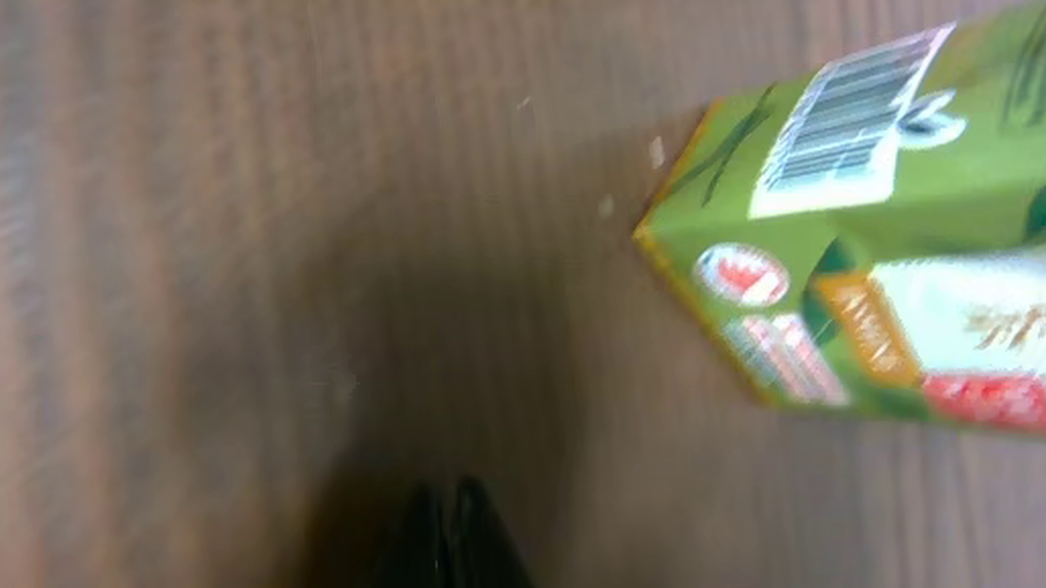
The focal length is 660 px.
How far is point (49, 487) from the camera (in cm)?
7.5
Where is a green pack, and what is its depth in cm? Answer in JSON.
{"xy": [863, 234], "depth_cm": 9.2}
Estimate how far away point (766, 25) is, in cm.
14.5
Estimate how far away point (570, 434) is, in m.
0.11
